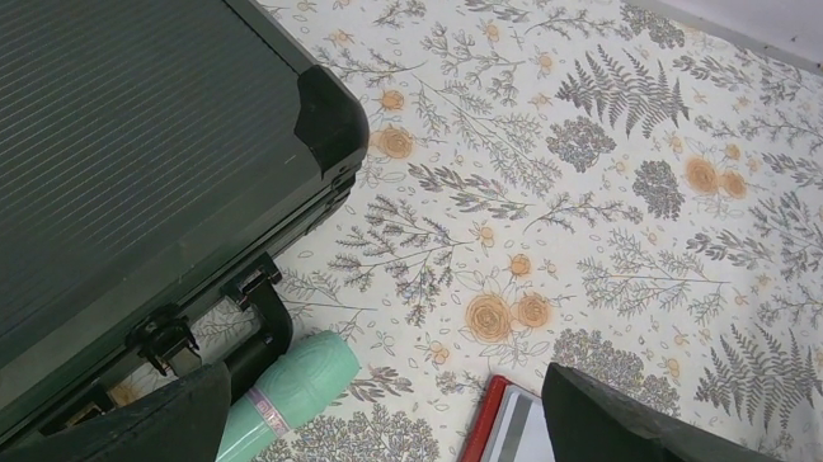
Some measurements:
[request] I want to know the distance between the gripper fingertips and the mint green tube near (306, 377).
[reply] Around 7.8 in.
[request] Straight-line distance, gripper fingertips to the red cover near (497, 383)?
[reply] Around 10.9 in.
